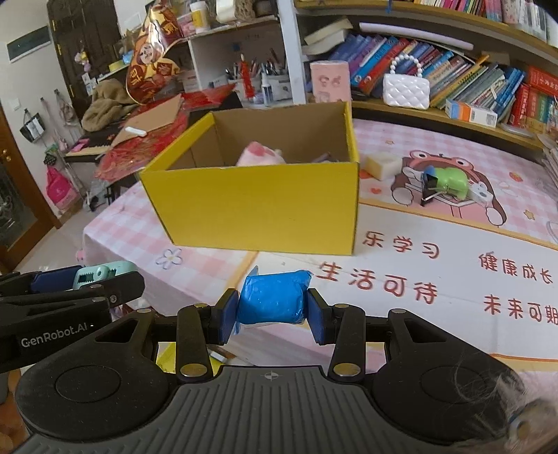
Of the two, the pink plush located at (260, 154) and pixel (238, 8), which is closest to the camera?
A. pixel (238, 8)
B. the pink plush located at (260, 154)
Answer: B.
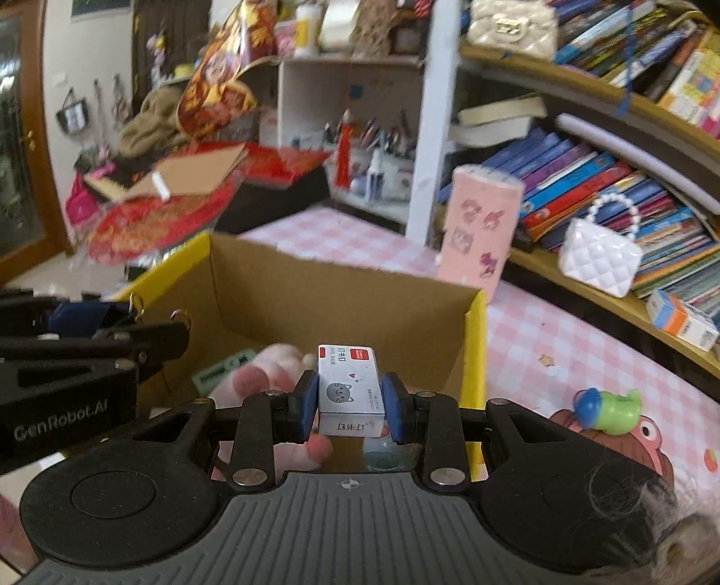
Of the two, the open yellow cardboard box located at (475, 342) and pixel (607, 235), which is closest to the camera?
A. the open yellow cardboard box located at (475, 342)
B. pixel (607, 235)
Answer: A.
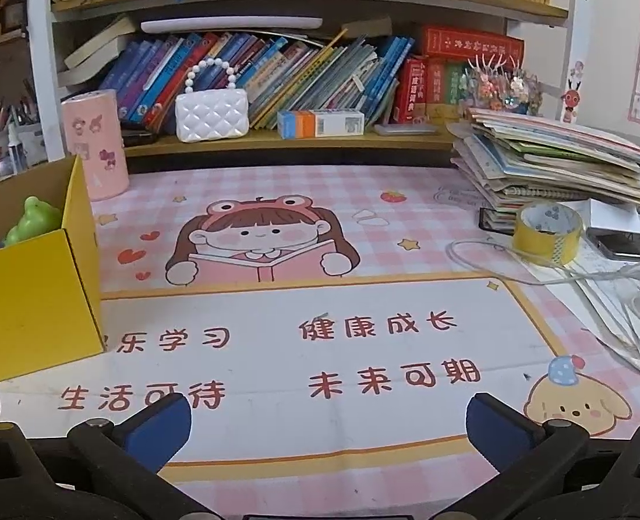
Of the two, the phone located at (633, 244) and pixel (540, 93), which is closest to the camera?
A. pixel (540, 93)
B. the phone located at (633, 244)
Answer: B.
